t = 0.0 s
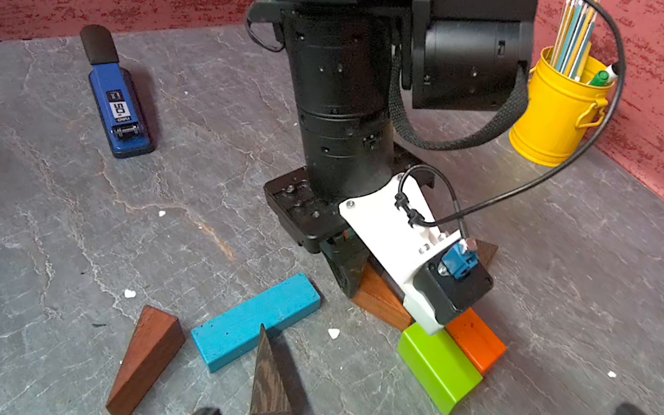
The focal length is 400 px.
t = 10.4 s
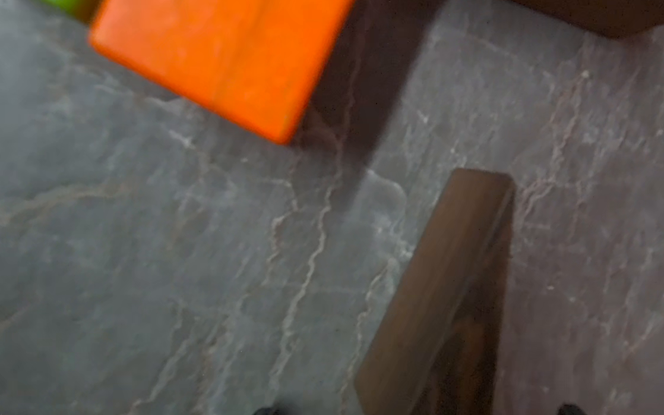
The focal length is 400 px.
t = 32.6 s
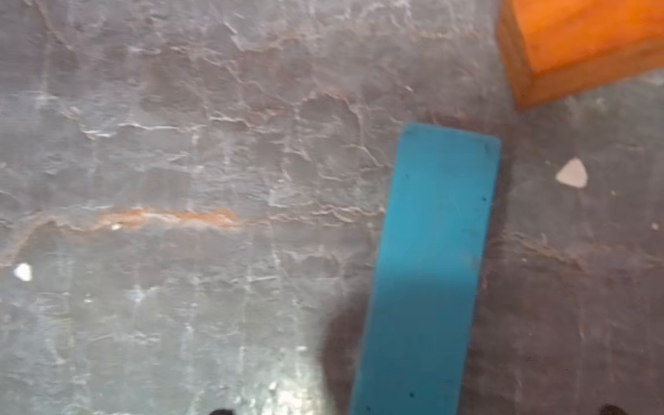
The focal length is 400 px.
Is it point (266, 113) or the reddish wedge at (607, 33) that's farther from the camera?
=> point (266, 113)
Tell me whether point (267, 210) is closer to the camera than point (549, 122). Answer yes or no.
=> No
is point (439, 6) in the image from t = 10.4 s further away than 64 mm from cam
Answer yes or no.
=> Yes
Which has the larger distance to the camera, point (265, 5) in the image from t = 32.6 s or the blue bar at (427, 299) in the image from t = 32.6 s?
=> point (265, 5) in the image from t = 32.6 s
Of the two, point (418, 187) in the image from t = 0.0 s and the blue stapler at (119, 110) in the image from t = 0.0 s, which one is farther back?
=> blue stapler at (119, 110) in the image from t = 0.0 s
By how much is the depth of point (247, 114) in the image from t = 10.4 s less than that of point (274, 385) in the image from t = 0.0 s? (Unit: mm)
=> 205
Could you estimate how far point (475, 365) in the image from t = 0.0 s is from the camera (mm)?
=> 281
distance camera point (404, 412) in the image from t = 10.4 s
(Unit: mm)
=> 78
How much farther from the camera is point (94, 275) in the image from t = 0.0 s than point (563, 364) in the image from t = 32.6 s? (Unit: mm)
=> 248
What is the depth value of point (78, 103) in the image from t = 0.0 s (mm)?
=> 503
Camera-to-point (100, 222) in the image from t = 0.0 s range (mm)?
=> 393
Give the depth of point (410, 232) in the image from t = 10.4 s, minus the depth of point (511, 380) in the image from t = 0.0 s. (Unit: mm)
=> -199
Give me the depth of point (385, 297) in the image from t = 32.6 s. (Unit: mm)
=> 113
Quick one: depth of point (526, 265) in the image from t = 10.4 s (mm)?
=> 109
